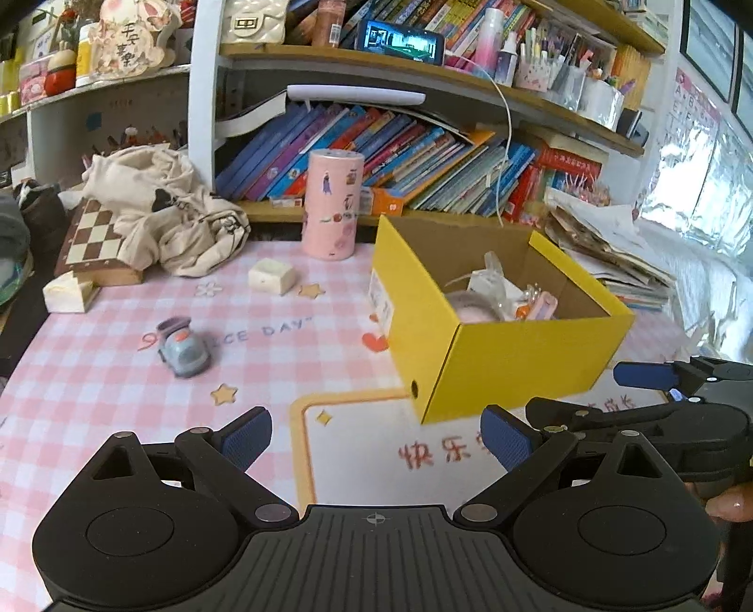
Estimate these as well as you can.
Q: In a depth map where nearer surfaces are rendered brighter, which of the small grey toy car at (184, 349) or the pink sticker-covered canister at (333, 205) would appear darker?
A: the pink sticker-covered canister
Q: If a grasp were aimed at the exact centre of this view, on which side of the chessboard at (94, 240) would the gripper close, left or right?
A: right
